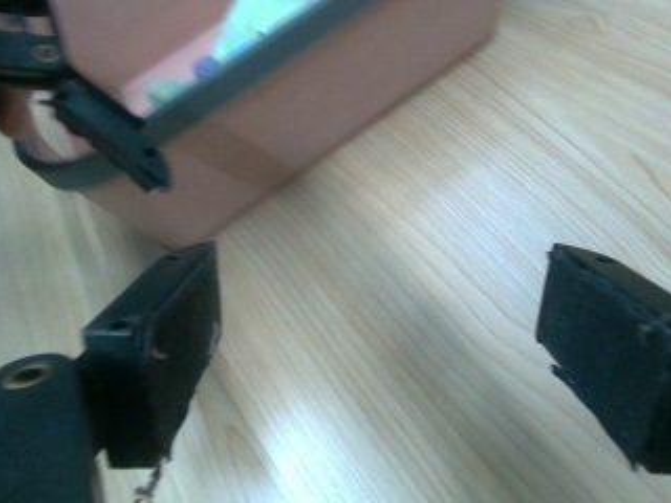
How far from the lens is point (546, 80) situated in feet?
0.81

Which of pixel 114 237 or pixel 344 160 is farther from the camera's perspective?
pixel 114 237

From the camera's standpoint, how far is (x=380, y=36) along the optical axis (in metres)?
0.22

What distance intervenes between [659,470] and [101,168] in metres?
0.20

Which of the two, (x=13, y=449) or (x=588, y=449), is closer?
(x=13, y=449)

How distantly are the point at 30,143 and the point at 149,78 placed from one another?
6.44 inches

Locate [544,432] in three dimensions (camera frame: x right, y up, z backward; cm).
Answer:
(7.9, -6.9, -17.2)

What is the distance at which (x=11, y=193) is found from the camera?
327 mm

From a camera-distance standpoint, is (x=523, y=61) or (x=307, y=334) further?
(x=523, y=61)

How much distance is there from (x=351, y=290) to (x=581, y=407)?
10.7 centimetres

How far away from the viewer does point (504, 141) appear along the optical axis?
236 mm

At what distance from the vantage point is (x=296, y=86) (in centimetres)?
21.3

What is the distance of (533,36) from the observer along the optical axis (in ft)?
0.87

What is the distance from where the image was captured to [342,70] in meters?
0.22

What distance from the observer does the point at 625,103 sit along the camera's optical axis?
22.7 cm

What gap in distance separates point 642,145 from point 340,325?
16.6 cm

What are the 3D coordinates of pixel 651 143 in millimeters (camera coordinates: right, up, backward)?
(149, 51, -214)

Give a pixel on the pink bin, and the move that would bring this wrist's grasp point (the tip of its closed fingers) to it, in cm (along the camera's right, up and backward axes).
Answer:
(332,95), offset (-1.0, 8.5, -11.7)
